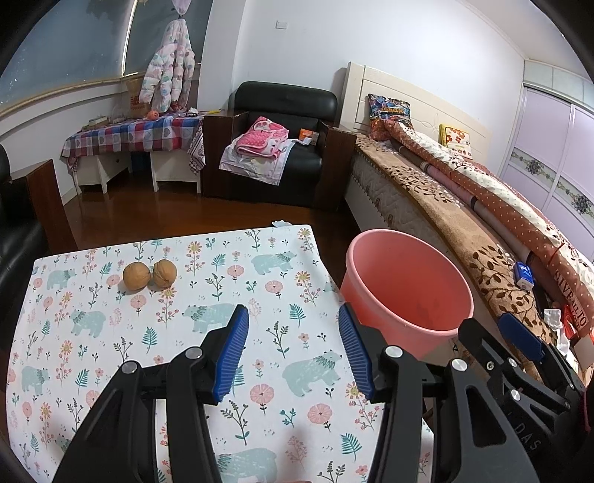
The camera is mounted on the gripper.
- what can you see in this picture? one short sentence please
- there are two walnuts on a patterned table, a pink bucket, a bed with pillows, a black armchair, a desk with a checked cloth, a wardrobe and black gripper fingers with blue pads.
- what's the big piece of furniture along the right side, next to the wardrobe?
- a bed
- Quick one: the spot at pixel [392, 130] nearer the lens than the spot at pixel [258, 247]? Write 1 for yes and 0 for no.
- 0
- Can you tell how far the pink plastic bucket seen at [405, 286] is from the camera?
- roughly 0.4 meters
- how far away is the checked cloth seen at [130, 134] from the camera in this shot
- roughly 1.1 meters
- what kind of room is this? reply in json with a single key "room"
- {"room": "bedroom"}
